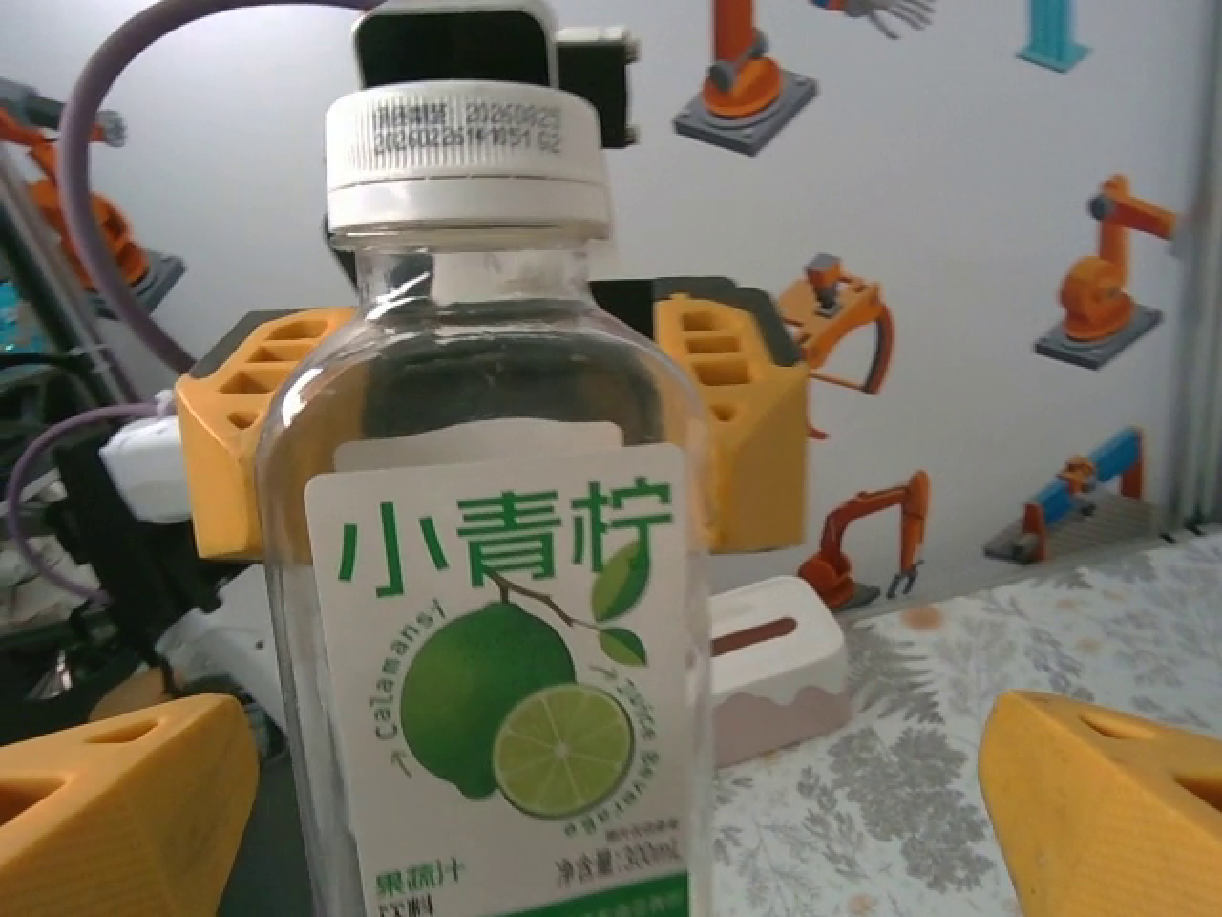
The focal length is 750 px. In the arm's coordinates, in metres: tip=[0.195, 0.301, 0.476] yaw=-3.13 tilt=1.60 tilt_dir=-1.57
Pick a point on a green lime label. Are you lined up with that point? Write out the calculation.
Green lime label: pixel (501, 631)
Spot straight below the gripper: below the picture
Error right in the picture: about -0.014 m
Error up in the picture: about 0.013 m
Picture right, in the arm's axes = (cos(yaw), sin(yaw)) = (cos(-3.13), sin(-3.13)) = (-1.000, -0.012)
Picture up, in the arm's axes = (-sin(yaw), cos(yaw)) = (0.012, -1.000)
Move = error right * picture right + error up * picture up = -0.014 * (-1.000, -0.012) + 0.013 * (0.012, -1.000) = (0.014, -0.013) m
New position = tip + move = (0.195, 0.301) + (0.014, -0.013) = (0.209, 0.288) m
Distance to move = sqrt(0.014^2 + (-0.013)^2) = 0.019 m
Lined up (within 0.02 m)? 0.019 < 0.02, so yes
